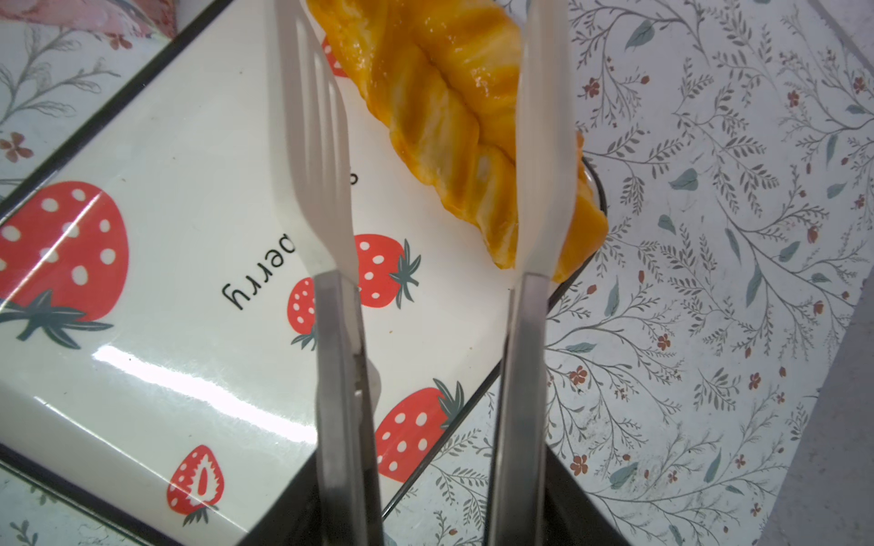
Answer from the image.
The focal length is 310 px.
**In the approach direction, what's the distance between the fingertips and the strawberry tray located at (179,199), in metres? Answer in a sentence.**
The approach depth from the fingertips to the strawberry tray located at (179,199) is about 0.110 m.

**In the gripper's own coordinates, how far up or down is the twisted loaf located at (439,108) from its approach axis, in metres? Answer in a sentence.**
The up/down offset of the twisted loaf located at (439,108) from the tool axis, in the gripper's own frame, is 0.086 m up.

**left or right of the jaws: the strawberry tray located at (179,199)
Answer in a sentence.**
To grasp the strawberry tray located at (179,199), the jaws have to slide left.

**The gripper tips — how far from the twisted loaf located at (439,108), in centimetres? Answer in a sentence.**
The twisted loaf located at (439,108) sits 15.5 cm from the gripper's fingertips.

